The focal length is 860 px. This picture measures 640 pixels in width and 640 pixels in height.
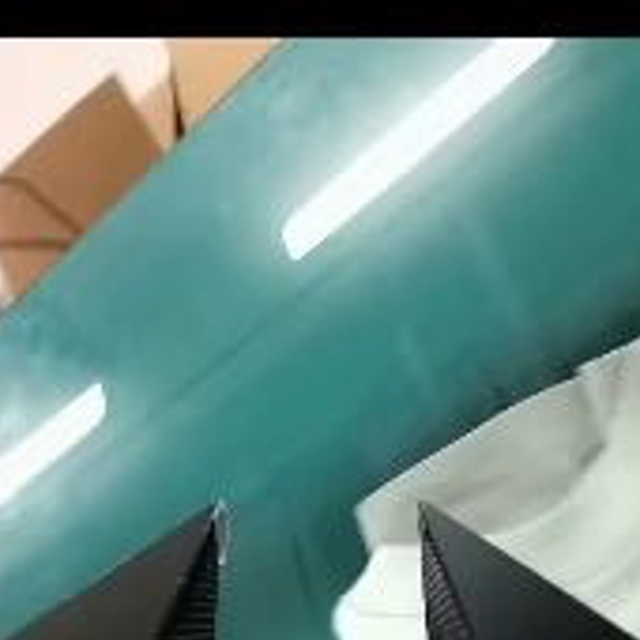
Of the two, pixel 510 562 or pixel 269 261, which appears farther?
pixel 269 261

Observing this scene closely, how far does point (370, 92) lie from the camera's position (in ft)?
1.509

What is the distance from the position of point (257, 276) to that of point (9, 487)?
0.215 metres

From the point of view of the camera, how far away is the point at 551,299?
0.350 metres

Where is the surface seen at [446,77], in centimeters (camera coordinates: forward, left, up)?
(43.2, -6.0, 11.6)

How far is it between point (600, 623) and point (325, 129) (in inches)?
15.21

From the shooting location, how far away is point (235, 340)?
0.454 m

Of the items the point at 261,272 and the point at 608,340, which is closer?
the point at 608,340

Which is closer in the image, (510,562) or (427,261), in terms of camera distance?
(510,562)

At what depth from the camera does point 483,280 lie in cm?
37.3

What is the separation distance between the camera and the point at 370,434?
37.9 centimetres

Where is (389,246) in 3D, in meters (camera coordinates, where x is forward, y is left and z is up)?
(0.413, -0.033, 0.034)

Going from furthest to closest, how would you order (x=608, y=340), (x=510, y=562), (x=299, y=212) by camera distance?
(x=299, y=212) > (x=608, y=340) > (x=510, y=562)

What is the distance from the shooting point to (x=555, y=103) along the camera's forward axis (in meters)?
0.386

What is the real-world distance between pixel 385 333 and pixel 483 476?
93 millimetres

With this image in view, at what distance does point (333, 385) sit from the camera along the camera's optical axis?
0.402 metres

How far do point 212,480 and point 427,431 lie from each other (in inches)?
4.80

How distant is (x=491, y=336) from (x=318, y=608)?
0.136 meters

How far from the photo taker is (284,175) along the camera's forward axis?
47.8 centimetres

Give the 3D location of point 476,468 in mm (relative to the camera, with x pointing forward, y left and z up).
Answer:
(328, -59, -57)

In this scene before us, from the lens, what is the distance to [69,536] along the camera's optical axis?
470mm

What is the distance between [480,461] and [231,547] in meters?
0.138

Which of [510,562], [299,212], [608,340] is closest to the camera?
[510,562]
